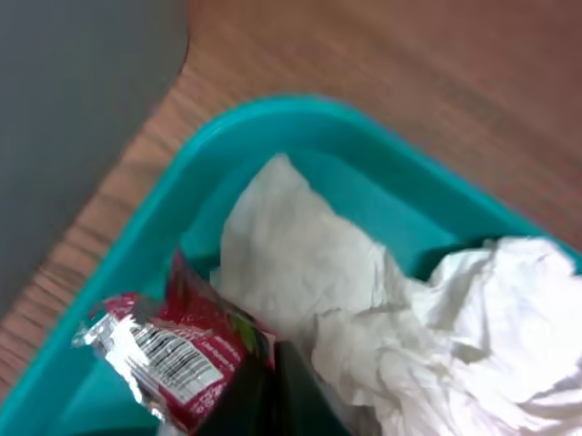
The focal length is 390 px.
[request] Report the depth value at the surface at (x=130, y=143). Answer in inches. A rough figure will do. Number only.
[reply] 6
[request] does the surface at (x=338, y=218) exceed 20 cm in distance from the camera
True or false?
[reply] false
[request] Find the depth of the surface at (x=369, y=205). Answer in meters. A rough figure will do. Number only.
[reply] 0.15
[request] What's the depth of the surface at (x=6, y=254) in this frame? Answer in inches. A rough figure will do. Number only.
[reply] 5
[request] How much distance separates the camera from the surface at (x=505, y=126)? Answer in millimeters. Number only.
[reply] 158
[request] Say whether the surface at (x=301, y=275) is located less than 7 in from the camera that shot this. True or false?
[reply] true
